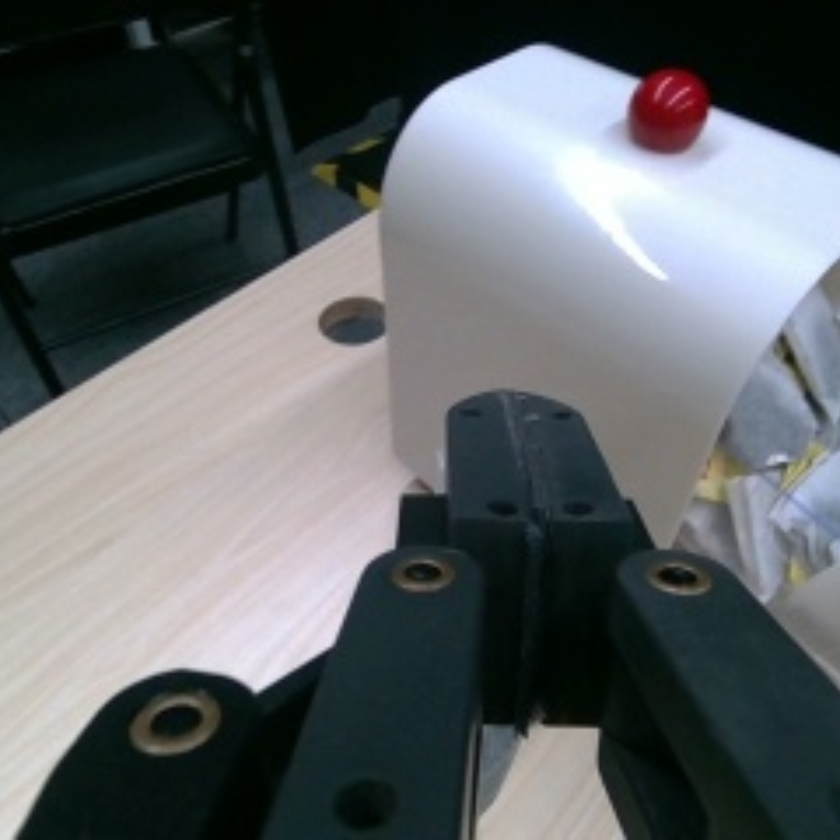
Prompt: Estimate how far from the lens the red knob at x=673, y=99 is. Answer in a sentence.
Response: The image puts the red knob at x=673, y=99 at a depth of 0.24m.

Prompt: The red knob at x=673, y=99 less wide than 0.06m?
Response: Yes

